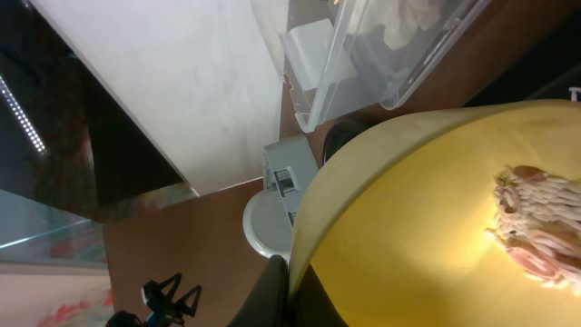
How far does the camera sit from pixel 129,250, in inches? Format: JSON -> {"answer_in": 46.8}
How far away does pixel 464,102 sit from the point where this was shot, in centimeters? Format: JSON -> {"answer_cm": 22.4}
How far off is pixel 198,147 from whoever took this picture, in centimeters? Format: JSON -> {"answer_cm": 90.9}
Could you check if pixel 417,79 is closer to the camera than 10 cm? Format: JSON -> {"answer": false}
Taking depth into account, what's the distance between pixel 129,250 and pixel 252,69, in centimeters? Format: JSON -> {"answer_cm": 95.6}
